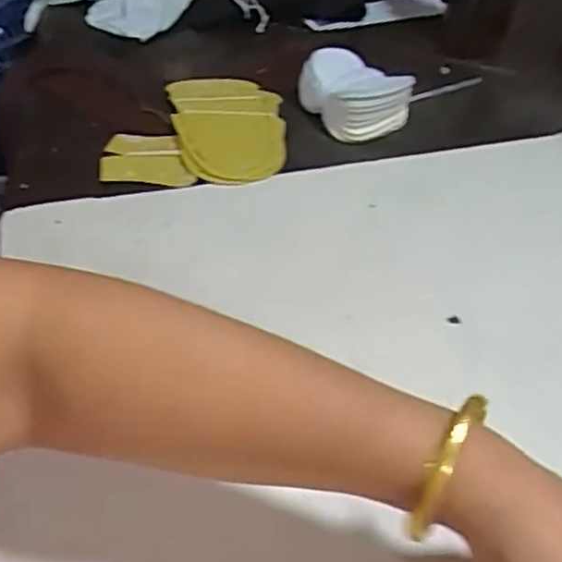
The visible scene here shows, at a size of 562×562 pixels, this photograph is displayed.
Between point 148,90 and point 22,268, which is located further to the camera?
point 148,90

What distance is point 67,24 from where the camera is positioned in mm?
851

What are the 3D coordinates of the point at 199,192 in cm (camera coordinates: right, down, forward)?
(-7.0, -7.6, 56.5)

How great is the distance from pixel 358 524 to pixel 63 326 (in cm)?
19.6

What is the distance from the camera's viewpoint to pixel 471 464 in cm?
24.0

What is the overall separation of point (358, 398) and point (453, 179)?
0.38m

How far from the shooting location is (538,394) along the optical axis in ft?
1.39

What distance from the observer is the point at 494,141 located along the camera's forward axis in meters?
0.64

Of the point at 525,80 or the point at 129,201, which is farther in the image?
the point at 525,80

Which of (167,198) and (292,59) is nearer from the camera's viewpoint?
(167,198)

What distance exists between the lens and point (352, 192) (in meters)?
0.56

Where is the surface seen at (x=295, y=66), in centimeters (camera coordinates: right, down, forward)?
(1.6, -23.7, 73.0)

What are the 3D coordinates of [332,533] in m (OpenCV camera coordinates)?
(0.027, 0.134, 0.345)

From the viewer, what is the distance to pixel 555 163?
2.048 feet

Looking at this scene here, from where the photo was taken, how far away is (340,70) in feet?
2.16

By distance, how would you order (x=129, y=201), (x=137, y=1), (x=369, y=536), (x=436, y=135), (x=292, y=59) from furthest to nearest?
(x=137, y=1) > (x=292, y=59) > (x=436, y=135) > (x=129, y=201) > (x=369, y=536)

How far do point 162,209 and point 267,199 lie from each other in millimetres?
89

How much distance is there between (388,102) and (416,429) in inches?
17.88

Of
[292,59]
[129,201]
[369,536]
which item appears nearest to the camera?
[369,536]

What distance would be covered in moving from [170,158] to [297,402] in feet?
1.29

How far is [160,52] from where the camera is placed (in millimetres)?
748

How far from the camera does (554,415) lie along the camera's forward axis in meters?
0.41

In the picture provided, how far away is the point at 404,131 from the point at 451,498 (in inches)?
19.01
